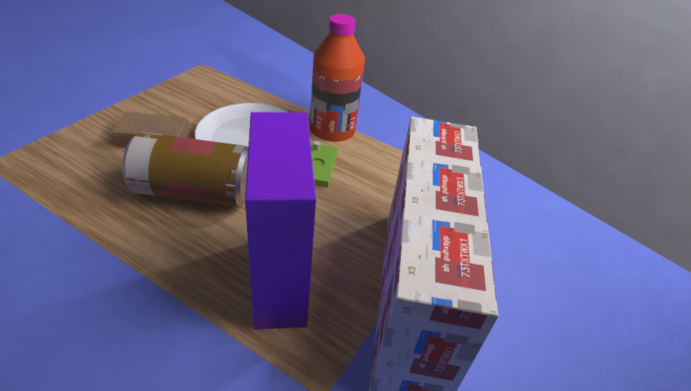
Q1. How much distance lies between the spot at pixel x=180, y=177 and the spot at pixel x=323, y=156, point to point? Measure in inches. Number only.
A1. 7.1

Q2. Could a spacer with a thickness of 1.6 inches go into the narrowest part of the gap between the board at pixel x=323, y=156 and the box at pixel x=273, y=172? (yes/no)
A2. yes

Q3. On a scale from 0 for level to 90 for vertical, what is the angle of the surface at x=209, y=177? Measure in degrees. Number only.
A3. 60

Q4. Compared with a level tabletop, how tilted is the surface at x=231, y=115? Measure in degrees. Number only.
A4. 25

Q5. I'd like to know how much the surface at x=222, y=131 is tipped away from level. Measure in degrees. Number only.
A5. 0

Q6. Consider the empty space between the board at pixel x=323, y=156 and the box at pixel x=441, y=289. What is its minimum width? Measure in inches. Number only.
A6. 3.2

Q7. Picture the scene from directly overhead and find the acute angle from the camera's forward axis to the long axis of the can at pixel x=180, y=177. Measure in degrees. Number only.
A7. 90

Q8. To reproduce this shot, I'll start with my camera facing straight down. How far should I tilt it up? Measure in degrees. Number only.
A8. 48

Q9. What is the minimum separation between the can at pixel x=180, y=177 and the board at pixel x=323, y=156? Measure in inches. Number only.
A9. 2.0

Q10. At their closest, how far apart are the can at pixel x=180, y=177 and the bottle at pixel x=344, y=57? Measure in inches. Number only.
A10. 4.8

